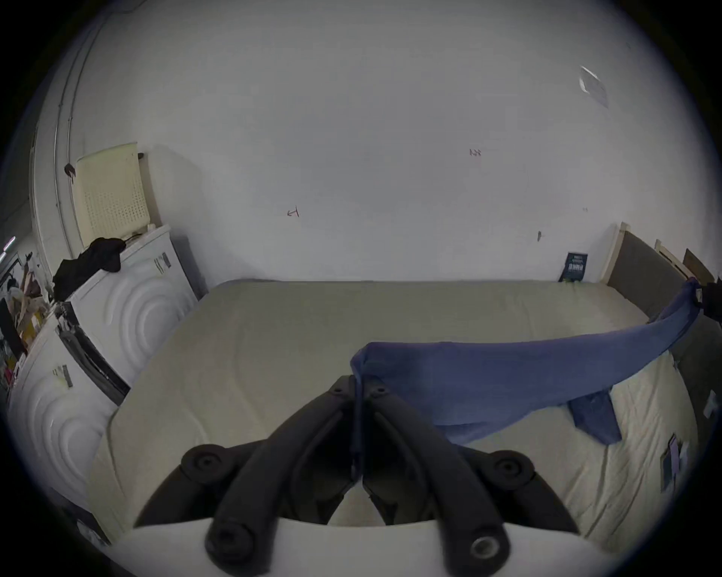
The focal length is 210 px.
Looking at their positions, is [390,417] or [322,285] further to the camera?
[322,285]

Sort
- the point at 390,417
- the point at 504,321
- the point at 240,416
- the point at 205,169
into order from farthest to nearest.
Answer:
the point at 205,169 > the point at 504,321 > the point at 240,416 > the point at 390,417

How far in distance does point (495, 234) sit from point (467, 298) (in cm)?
28.3

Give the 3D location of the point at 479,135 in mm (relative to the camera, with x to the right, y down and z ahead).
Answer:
(388, -506, 511)

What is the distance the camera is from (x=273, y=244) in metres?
0.811

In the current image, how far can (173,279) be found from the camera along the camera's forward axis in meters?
0.714

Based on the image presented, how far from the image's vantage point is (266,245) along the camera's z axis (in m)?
0.813

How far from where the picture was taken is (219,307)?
69.2cm

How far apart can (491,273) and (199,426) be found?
3.518 ft

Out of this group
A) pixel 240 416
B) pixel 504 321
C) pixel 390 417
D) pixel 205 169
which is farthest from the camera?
pixel 205 169

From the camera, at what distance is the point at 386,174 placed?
2.070 ft

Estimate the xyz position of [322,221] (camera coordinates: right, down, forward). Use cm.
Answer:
(-14.3, -24.8, 74.2)

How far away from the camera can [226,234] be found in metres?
0.804

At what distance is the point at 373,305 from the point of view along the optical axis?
2.194 ft

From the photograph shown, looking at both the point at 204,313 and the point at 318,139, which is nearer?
the point at 318,139

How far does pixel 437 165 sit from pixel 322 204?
41.7 centimetres

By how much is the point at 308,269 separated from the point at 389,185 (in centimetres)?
45.5

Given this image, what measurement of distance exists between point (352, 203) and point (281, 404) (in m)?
0.637

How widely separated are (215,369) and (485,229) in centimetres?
97.9

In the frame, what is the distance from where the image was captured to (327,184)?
0.667 meters

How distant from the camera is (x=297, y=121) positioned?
0.547 m

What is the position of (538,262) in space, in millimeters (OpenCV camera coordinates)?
(772, -117, 717)
